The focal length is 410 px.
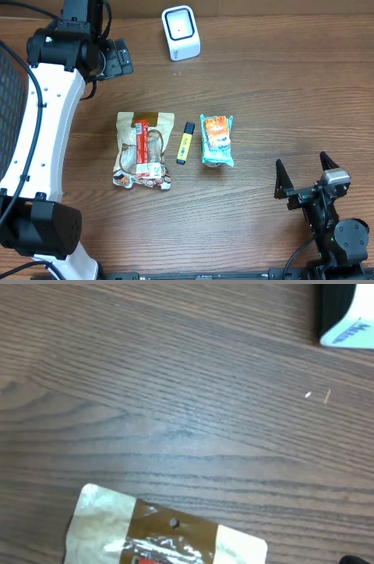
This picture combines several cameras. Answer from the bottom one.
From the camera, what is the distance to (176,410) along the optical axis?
0.339 meters

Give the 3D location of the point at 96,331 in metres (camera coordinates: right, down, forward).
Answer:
(-0.073, -0.075, 0.329)

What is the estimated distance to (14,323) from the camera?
12.31 inches

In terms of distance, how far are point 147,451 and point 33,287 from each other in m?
0.162

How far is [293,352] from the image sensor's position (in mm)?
367

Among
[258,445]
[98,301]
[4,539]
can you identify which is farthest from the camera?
[258,445]

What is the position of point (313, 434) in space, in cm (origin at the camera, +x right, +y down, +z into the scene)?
(10.1, 0.9, 36.6)

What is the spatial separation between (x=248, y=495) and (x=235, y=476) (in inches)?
0.73

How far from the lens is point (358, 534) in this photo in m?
0.368

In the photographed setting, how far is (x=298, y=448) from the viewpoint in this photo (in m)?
0.361

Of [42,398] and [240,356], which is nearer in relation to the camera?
[42,398]

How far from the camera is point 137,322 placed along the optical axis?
33.7 cm

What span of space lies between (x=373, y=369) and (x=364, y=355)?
0.045ft

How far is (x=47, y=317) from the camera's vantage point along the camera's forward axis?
32.0cm

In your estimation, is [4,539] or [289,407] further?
[289,407]

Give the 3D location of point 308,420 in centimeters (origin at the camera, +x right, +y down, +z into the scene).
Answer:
(9.7, -0.3, 36.5)

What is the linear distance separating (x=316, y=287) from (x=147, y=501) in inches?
9.00

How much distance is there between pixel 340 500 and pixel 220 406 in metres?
0.126

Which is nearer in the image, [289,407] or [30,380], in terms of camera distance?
[30,380]

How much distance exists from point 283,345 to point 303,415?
0.060 metres

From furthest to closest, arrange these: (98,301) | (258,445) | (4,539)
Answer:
(258,445), (98,301), (4,539)

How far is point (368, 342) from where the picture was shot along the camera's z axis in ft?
1.193

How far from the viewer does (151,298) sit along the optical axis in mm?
341
